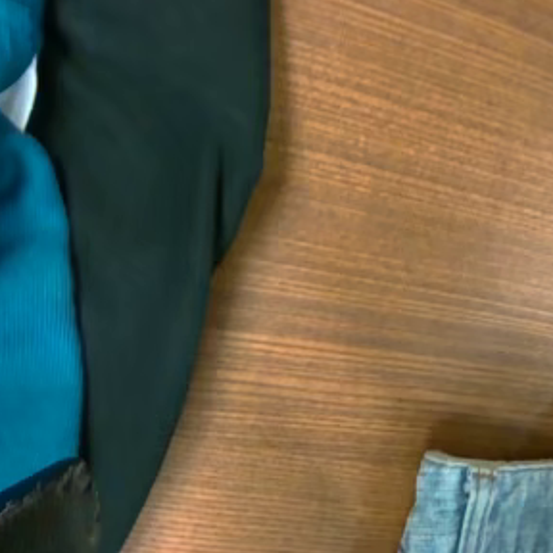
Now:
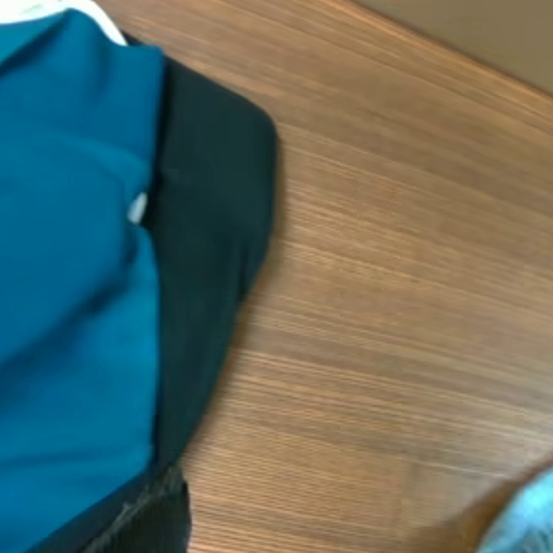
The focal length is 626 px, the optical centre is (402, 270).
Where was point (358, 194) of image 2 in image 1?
[406, 66]
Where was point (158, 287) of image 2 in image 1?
[68, 244]
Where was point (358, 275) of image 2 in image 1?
[408, 200]
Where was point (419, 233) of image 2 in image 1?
[502, 128]
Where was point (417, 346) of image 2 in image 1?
[498, 308]
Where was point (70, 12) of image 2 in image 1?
out of view
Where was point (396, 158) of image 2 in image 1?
[466, 3]
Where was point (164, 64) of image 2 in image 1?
out of view
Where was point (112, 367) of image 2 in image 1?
out of view
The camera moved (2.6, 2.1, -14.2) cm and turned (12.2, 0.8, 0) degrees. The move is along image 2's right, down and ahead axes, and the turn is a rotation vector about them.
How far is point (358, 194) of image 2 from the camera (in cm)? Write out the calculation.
Same point in image 1: (406, 66)
Lens distortion: small
Corrected for the turn = (406, 66) rotated by (-12.2, -0.8, 0) degrees = (397, 206)
Parallax in x = 397 - 358 = 39 px
Pixels from centre = 397 - 402 = -5 px
Depth = (focal length · move right - pixels from centre · move ahead) / parallax = (626 · 2.6 - (-5) · (-14.2)) / 39 = (1627.6 - 71) / 39 = 1556.6 / 39 = 39.9 cm
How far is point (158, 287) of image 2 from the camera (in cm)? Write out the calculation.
Same point in image 1: (68, 244)
Lens distortion: small
Corrected for the turn = (68, 244) rotated by (-12.2, -0.8, 0) degrees = (52, 379)
Parallax in x = 52 - 158 = -106 px
Pixels from centre = 52 - 402 = -350 px
Depth = (focal length · move right - pixels from centre · move ahead) / parallax = (626 · 2.6 - (-350) · (-14.2)) / (-106) = (1627.6 - 4970) / (-106) = -3342.4 / (-106) = 31.5 cm
